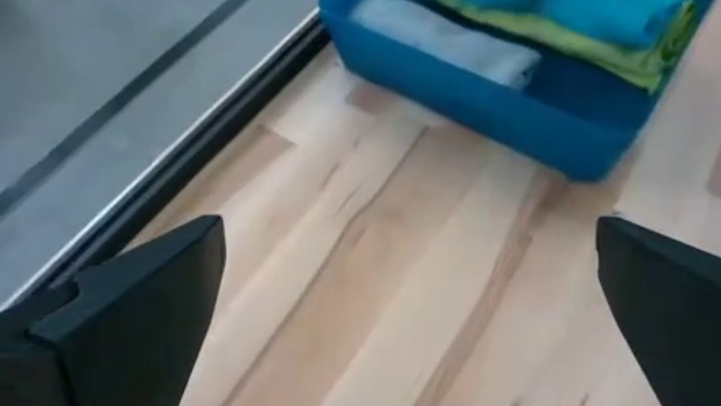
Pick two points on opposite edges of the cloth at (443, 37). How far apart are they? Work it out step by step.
Real size ≈ 14.8 cm
Edges: (358, 4), (531, 72)
Apparent size = √((531 − 358)² + (72 − 4)²) = 186 px
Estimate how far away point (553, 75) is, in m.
0.413
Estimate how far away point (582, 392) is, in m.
0.281
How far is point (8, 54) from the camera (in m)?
1.894
